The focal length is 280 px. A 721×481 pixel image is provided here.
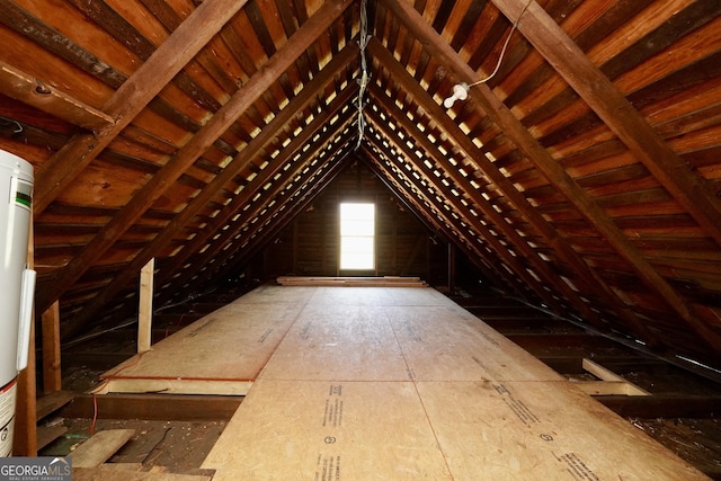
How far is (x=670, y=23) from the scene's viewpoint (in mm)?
1211

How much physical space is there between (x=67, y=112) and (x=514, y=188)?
319 centimetres

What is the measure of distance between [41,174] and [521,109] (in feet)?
9.94

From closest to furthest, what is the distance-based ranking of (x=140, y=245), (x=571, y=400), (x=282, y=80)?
(x=571, y=400), (x=282, y=80), (x=140, y=245)

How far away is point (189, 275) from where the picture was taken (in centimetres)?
466

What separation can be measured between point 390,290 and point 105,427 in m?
4.84

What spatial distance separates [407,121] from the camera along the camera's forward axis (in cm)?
326

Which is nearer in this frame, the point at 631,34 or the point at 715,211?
the point at 631,34

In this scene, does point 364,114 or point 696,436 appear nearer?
point 696,436

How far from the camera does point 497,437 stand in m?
1.64

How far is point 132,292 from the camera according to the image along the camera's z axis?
13.1 ft

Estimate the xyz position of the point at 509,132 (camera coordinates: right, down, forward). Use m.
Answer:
(1.10, -0.80, 2.10)

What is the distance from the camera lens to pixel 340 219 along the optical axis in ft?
29.0

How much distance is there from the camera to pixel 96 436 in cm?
215

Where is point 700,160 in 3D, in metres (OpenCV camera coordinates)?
(1.81, -0.43, 1.51)

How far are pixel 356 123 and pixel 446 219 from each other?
246 cm

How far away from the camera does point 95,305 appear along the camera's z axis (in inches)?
127

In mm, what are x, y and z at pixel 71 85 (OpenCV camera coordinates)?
(-1431, -770, 1402)

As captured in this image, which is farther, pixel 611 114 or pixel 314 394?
pixel 314 394

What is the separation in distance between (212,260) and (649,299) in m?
6.24

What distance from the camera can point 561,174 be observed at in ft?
6.98

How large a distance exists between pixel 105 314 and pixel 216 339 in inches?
87.3

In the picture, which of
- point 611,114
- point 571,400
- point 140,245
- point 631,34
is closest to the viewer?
point 631,34
